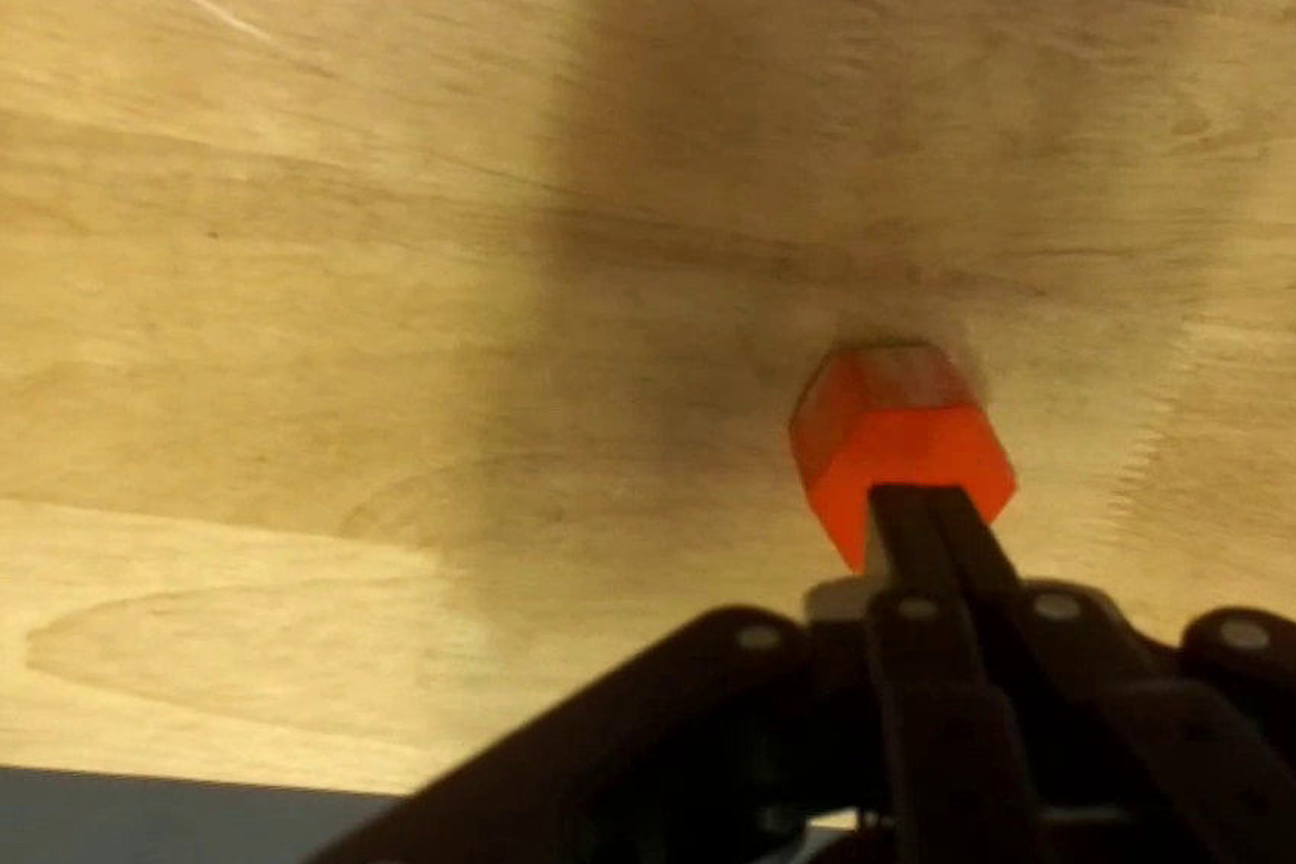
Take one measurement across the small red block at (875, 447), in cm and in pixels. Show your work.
Real span ≈ 3.5 cm
Opposite edges: (798, 474), (984, 410)
Span in the image = √((984 - 798)² + (474 - 410)²) = 197 px
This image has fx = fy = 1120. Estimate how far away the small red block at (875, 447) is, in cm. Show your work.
Distance = focal length · real span / span in the image = 1120 · 3.5 / 197 = 19.9 cm
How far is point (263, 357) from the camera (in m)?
0.209
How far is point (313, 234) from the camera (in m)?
0.199
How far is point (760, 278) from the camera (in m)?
0.211
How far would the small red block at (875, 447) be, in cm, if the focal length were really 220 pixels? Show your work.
Distance = focal length · real span / span in the image = 220 · 3.5 / 197 = 3.9 cm
